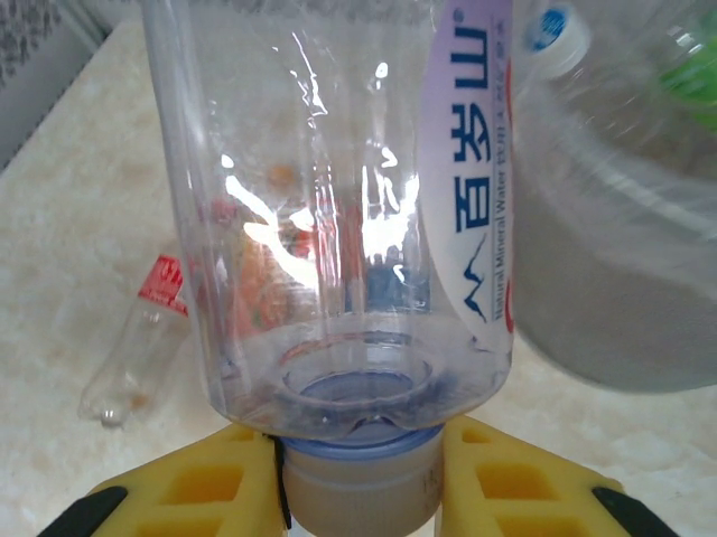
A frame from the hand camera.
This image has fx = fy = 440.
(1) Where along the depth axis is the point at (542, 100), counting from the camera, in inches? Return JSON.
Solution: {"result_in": 6.2}
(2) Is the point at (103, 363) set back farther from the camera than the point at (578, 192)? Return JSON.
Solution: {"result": true}
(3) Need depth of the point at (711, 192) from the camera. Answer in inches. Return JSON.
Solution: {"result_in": 5.1}
